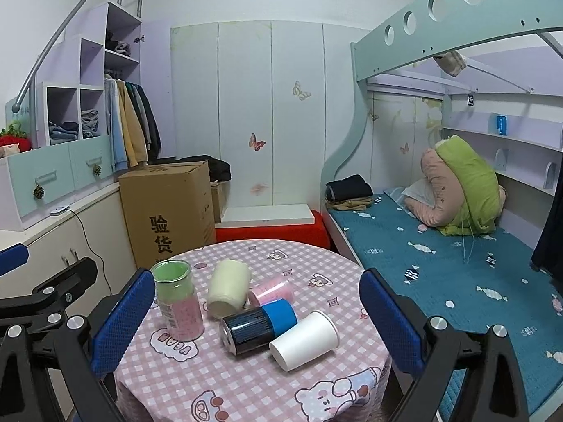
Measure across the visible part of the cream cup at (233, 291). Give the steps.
True size ~ 7.6 cm
Edge pixels: (207, 288), (249, 294)
Size in pixels = sqrt((249 - 207)**2 + (294 - 288)**2) = 42 px
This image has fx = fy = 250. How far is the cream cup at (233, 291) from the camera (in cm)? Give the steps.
Distance = focal length * true size / size in pixels = 250 * 7.6 / 42 = 45.2 cm
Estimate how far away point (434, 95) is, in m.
1.633
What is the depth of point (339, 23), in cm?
154.7
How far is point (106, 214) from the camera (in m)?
1.116
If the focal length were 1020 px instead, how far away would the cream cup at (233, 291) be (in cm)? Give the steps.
Distance = focal length * true size / size in pixels = 1020 * 7.6 / 42 = 184.6 cm
